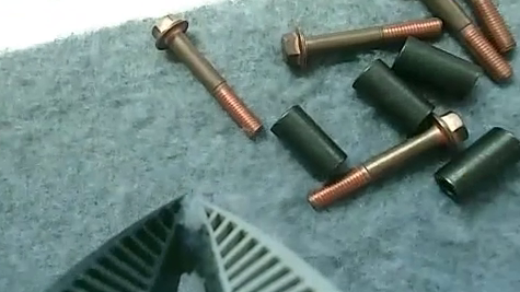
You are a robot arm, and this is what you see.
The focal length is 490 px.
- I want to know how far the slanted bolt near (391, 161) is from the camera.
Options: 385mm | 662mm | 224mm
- 224mm
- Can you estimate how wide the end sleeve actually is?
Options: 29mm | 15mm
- 15mm
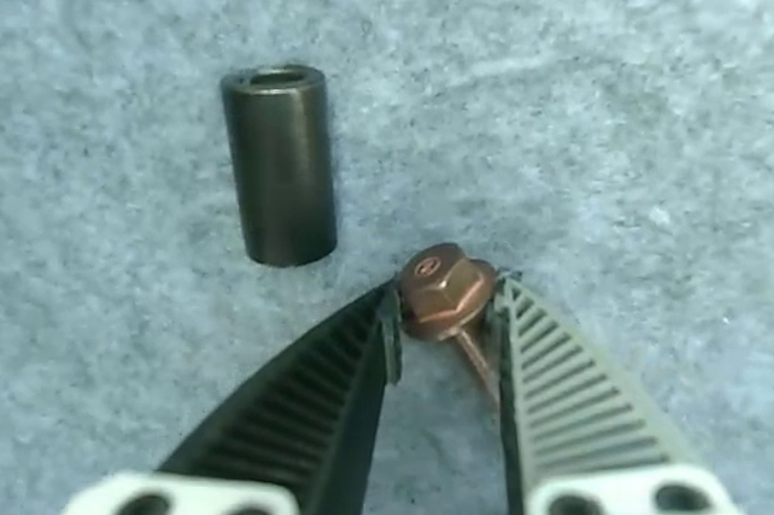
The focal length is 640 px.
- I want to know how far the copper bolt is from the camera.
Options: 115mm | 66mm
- 115mm
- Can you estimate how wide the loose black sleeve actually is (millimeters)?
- 18mm
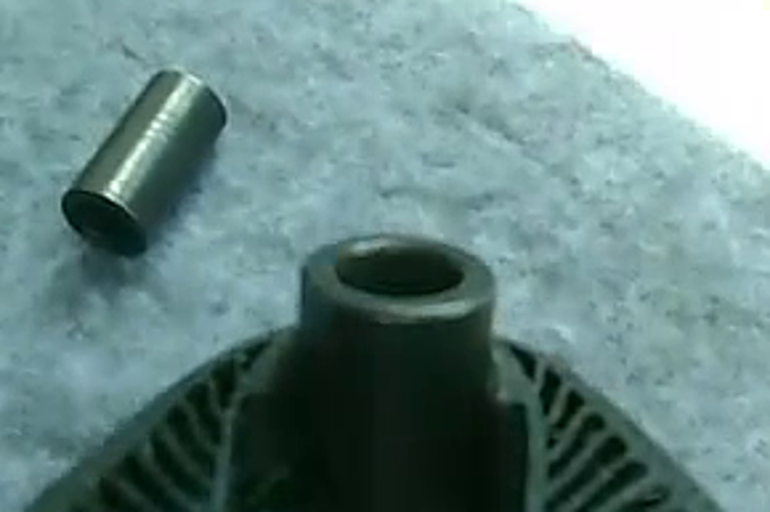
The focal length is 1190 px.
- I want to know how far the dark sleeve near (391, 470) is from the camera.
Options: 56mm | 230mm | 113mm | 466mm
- 113mm
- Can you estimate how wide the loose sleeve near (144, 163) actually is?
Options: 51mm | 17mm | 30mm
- 17mm
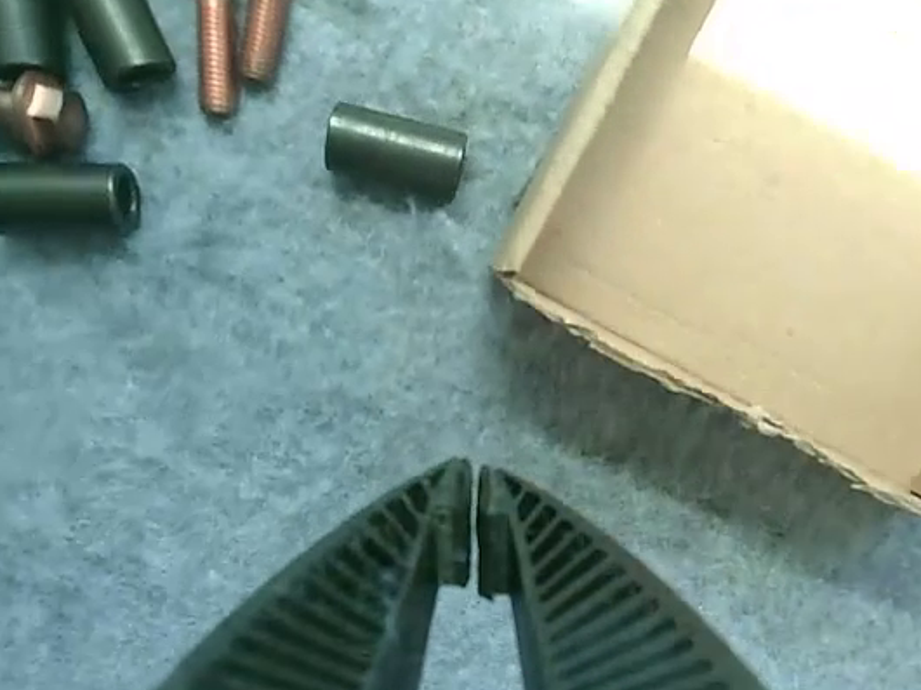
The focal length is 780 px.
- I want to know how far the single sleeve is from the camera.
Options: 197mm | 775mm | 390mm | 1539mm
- 197mm
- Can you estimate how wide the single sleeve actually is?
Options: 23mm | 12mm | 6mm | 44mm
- 23mm
